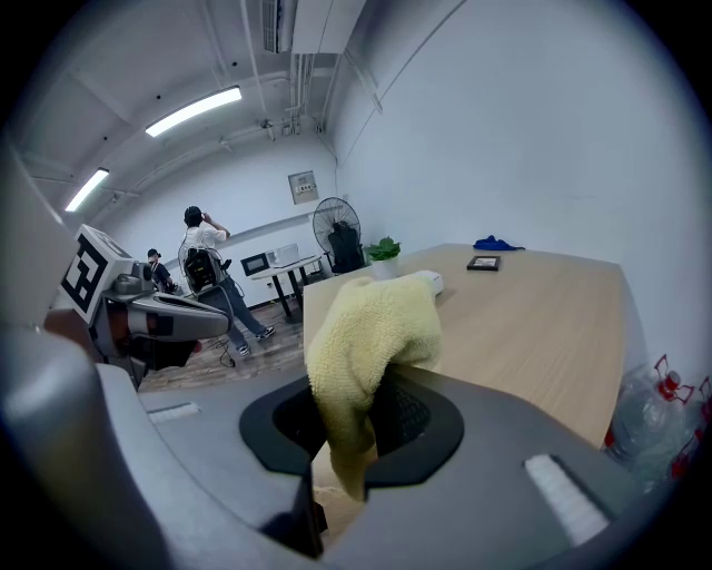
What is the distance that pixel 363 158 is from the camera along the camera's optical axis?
6.019 feet

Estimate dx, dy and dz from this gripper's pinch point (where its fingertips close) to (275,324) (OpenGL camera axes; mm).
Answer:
(-1183, -614, -2146)

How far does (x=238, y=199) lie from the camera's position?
2453mm

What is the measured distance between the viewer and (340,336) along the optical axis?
78 mm

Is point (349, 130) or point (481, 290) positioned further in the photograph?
point (349, 130)

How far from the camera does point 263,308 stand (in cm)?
293.8

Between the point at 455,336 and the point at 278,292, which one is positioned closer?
the point at 455,336

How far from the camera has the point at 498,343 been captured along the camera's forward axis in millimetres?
223

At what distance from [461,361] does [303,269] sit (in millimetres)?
2378

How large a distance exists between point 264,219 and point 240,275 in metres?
1.116

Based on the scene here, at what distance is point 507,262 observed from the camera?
528 mm

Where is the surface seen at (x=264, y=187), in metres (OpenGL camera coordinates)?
(-1.655, 1.628, -2.549)

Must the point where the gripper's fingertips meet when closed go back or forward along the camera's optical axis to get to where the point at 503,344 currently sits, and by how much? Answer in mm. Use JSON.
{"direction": "forward", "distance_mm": 110}

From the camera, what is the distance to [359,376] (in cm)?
7.7

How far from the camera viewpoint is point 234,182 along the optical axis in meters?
2.349

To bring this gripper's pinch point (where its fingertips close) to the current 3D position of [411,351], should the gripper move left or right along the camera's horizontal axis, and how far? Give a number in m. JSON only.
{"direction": "right", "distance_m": 0.040}

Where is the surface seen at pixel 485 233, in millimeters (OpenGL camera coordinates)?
(731, 259, -798)

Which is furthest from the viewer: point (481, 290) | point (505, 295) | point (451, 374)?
point (481, 290)

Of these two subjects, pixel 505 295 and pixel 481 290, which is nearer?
pixel 505 295

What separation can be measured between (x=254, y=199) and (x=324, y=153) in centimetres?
156.3

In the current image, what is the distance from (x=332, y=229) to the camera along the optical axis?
2414mm

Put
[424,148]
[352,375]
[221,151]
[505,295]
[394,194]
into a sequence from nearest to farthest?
[352,375]
[505,295]
[424,148]
[394,194]
[221,151]

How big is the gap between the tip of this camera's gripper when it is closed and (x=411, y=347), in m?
0.043

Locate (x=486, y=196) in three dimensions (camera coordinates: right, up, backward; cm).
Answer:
(69.5, 44.1, -71.1)

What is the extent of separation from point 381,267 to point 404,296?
0.520m

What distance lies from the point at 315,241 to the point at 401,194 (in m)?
2.046

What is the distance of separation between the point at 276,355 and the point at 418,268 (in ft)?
5.417
